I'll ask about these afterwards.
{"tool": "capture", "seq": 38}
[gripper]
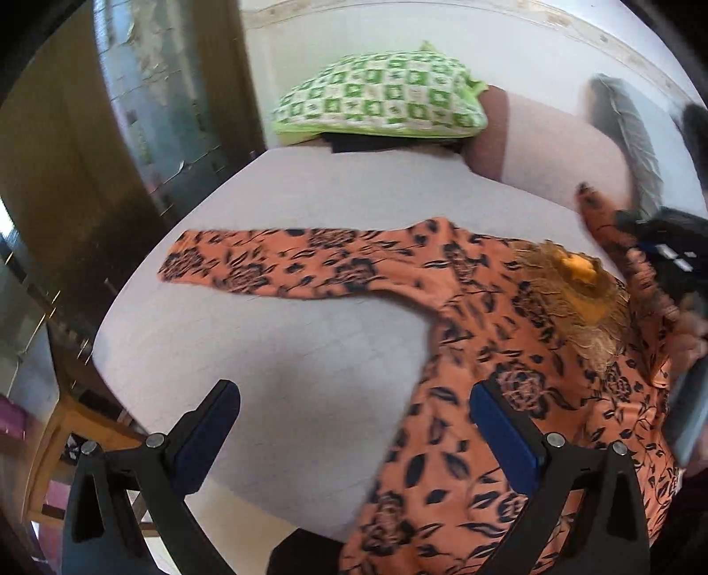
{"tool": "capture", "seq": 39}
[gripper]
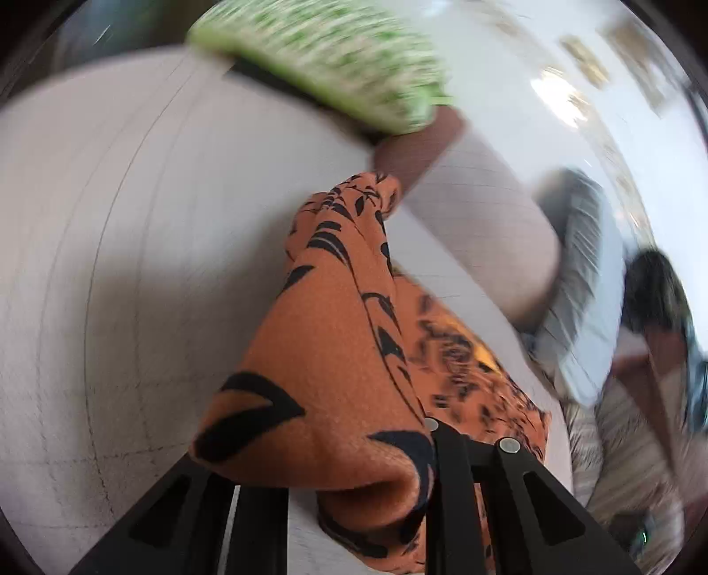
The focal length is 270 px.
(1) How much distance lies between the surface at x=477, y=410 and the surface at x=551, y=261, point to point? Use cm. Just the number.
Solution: 45.3
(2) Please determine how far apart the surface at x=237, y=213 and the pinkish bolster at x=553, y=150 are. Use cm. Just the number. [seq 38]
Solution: 64.5
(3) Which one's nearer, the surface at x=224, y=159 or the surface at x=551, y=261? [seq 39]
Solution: surface at x=224, y=159
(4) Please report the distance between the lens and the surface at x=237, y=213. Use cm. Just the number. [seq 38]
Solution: 39.4
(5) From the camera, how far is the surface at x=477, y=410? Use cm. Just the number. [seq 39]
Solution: 25.6
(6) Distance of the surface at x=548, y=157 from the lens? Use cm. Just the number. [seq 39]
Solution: 54.4
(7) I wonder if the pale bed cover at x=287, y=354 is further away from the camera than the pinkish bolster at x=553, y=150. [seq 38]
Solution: no
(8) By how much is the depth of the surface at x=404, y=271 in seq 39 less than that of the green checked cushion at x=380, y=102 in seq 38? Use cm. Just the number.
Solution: 7.5
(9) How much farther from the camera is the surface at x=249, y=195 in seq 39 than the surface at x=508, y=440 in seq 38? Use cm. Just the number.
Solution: 16.9
